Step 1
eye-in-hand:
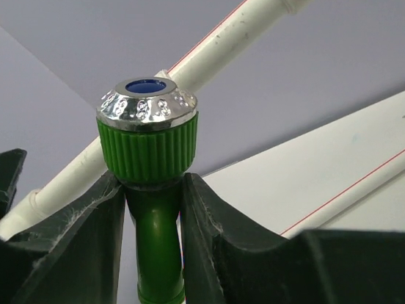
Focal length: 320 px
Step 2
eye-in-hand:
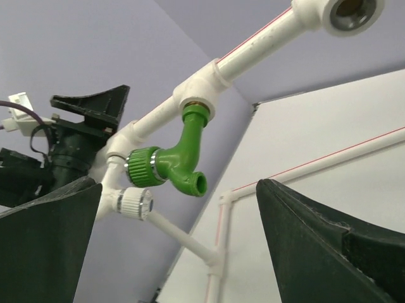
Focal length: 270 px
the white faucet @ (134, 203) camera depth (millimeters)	306
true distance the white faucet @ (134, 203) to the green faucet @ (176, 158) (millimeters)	105
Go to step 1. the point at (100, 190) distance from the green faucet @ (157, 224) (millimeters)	26
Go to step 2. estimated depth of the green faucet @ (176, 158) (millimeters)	235
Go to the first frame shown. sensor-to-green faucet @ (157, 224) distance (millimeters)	123
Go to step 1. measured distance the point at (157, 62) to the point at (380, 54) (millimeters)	420
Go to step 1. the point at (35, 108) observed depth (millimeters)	677
